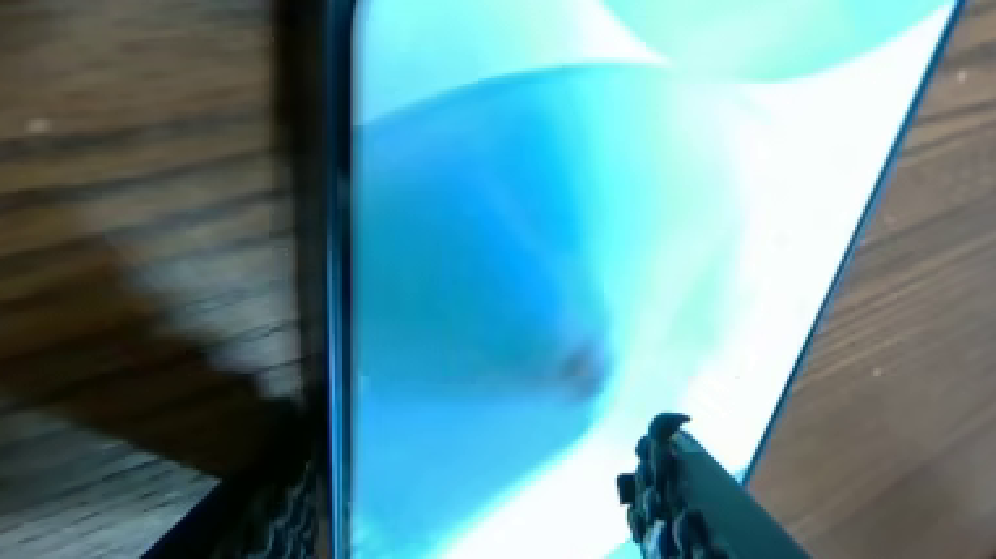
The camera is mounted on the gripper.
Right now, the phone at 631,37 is 2 inches from the gripper tips.
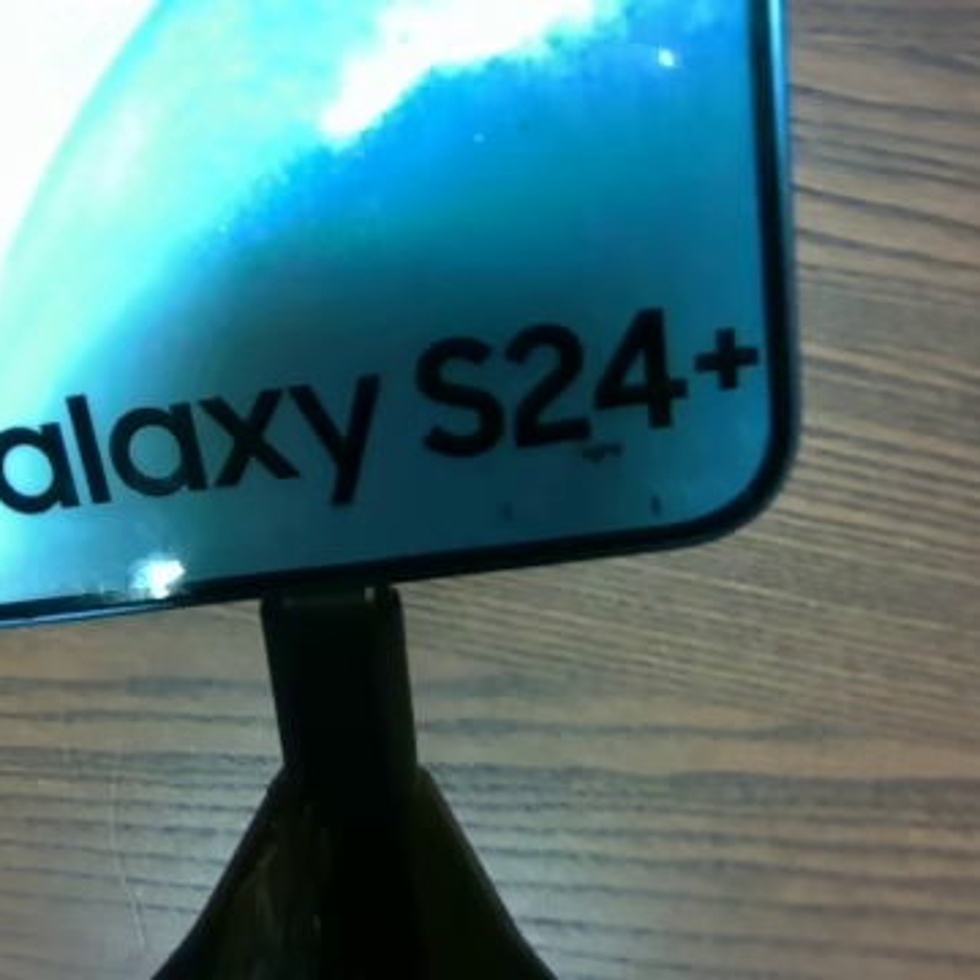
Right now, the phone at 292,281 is 2 inches from the gripper tips.
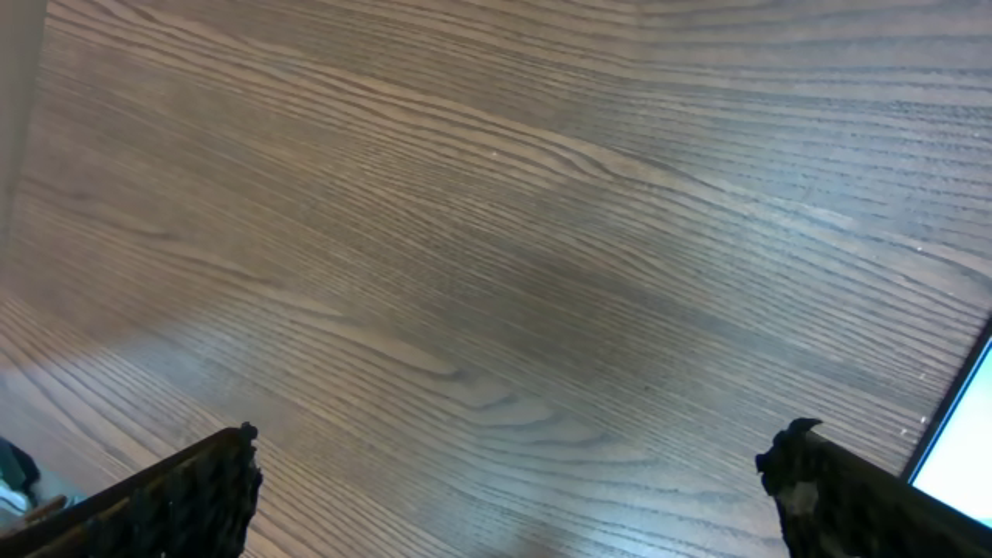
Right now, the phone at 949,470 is 11 inches from the gripper tips.
